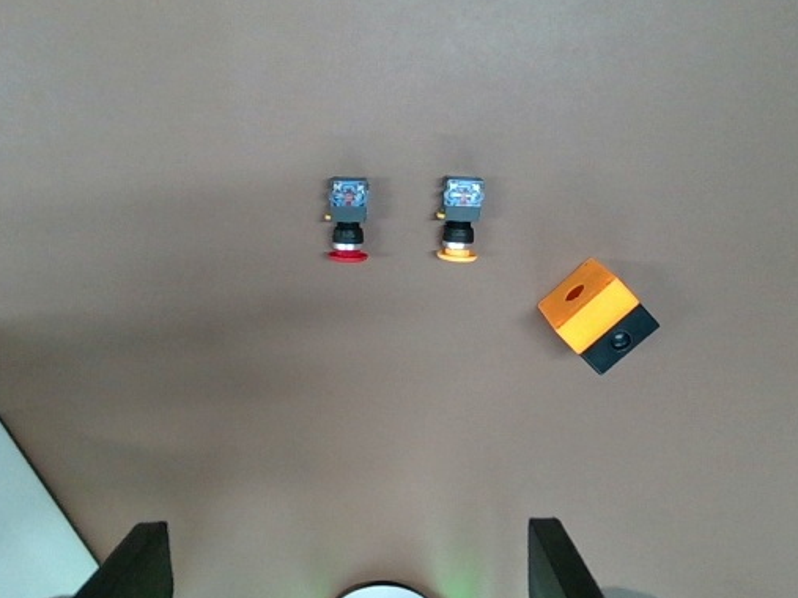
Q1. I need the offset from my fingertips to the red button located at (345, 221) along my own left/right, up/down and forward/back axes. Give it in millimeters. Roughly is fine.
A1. That's 25 mm to the left, 94 mm up and 411 mm forward.

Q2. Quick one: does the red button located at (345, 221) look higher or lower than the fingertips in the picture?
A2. In the picture, the red button located at (345, 221) appears higher than the fingertips.

